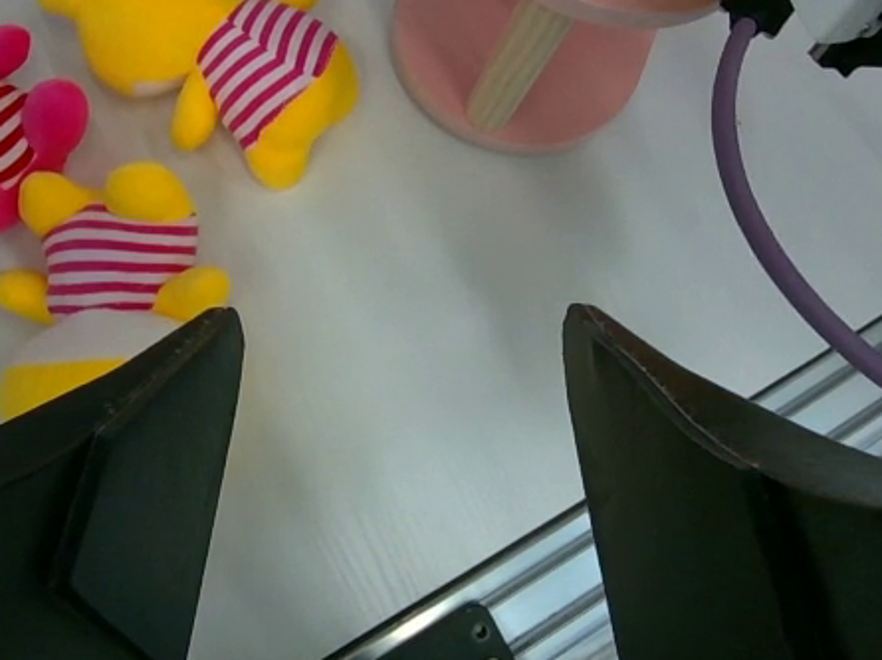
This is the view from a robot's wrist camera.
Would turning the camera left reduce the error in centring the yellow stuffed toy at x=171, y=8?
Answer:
yes
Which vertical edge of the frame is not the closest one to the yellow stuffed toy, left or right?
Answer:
right
